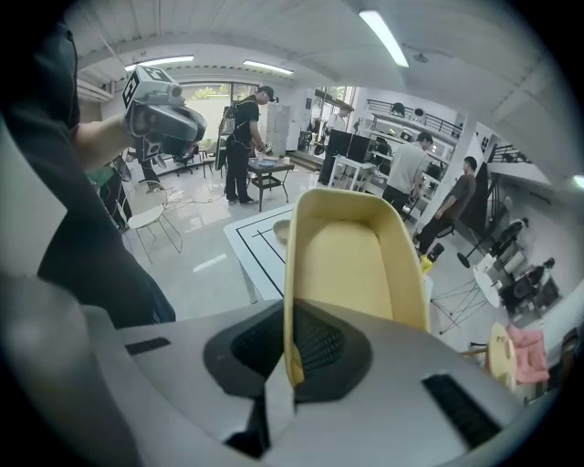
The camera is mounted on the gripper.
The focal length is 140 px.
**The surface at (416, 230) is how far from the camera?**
219.5 centimetres or so.

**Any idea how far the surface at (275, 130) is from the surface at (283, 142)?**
Close to 54.9 centimetres.

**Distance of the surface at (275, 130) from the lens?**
Estimated at 399.1 centimetres.

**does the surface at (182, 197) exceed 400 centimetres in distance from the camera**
No

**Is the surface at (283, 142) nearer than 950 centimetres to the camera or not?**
Yes

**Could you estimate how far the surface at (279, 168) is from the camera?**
Estimated at 175.8 centimetres.

